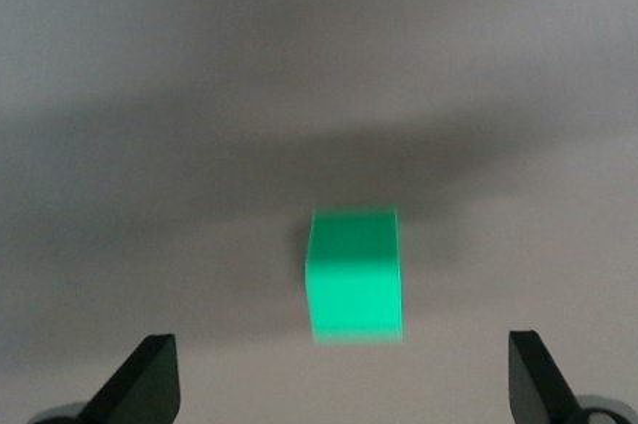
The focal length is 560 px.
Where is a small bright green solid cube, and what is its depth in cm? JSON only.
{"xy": [353, 253], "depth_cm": 21.6}
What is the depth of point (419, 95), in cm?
21.2
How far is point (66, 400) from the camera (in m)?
0.30
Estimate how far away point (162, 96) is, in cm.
21.2
